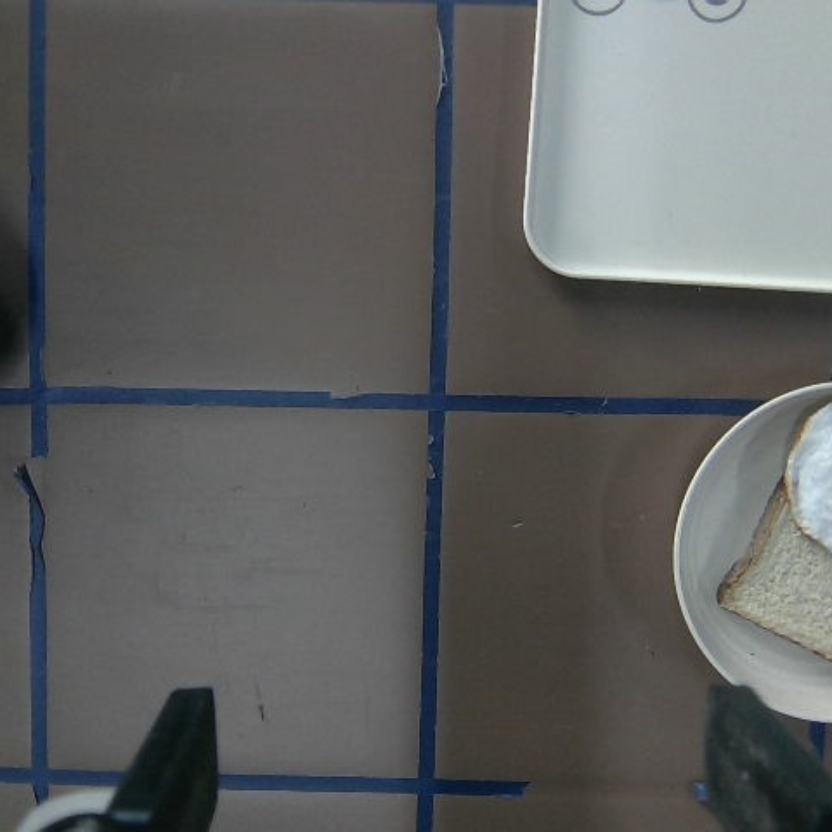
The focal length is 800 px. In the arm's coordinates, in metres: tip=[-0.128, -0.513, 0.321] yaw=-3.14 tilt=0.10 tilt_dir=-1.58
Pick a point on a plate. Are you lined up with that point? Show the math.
Plate: pixel (796, 683)
Where the gripper would land: (416, 504)
Offset right in the image ≈ 0.223 m
Offset up in the image ≈ -0.108 m
Image right, in the arm's axes = (cos(yaw), sin(yaw)) = (cos(-3.14), sin(-3.14)) = (-1.000, -0.002)
Image up, in the arm's axes = (-sin(yaw), cos(yaw)) = (0.002, -1.000)
Move = offset right × image right + offset up × image up = 0.223 × (-1.000, -0.002) + (-0.108) × (0.002, -1.000) = (-0.223, 0.108) m
Target = tip + move = (-0.128, -0.513) + (-0.223, 0.108) = (-0.351, -0.405) m
Length of the move = √((-0.223)² + 0.108²) = 0.248 m
Lined up (within 0.02 m)? 0.248 ≥ 0.02, so no
